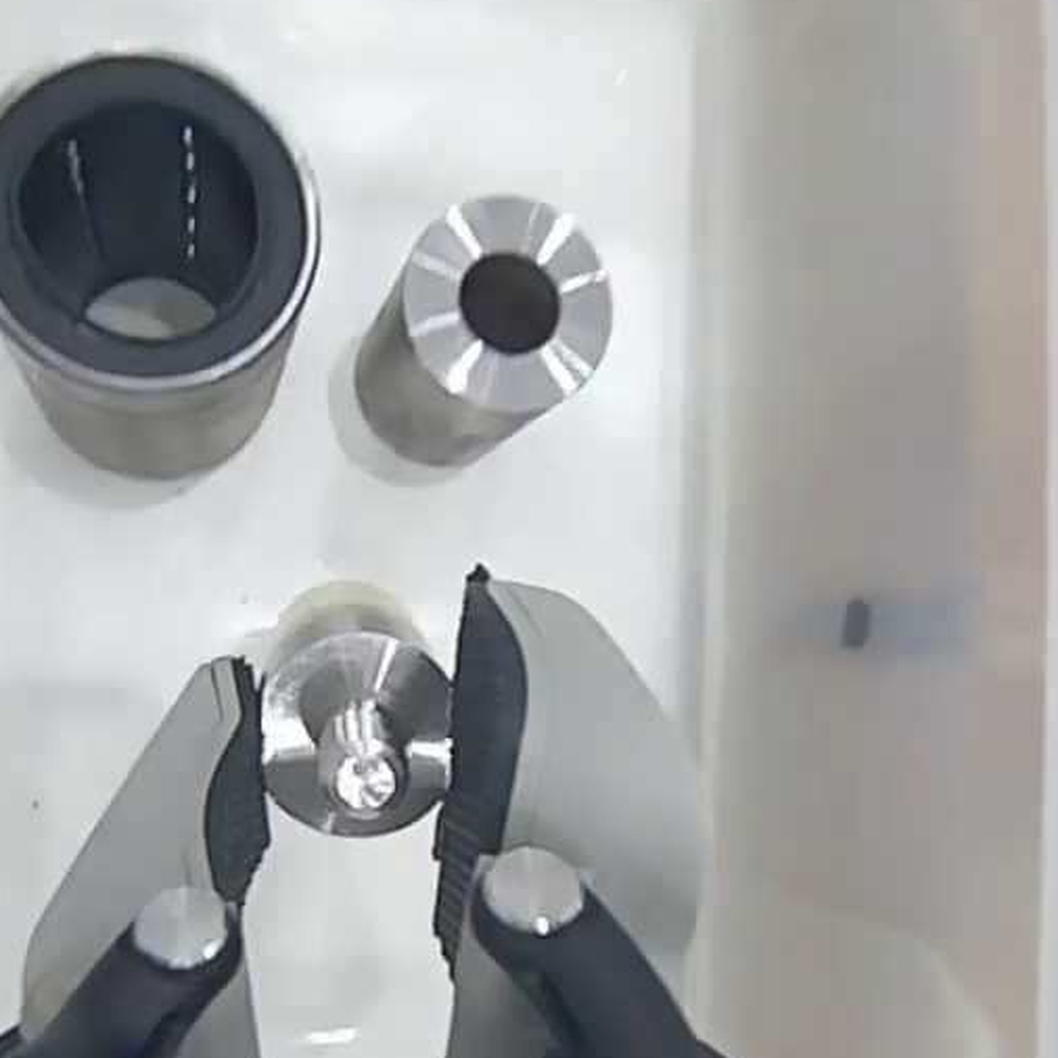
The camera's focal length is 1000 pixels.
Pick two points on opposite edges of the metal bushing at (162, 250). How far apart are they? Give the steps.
Actual span ≈ 4.9 cm
Opposite edges: (5, 336), (306, 172)
Span in the image = sqrt((306 - 5)^2 + (336 - 172)^2) = 343 px
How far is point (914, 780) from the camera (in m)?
0.165
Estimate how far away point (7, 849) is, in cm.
20.1
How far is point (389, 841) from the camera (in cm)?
21.9
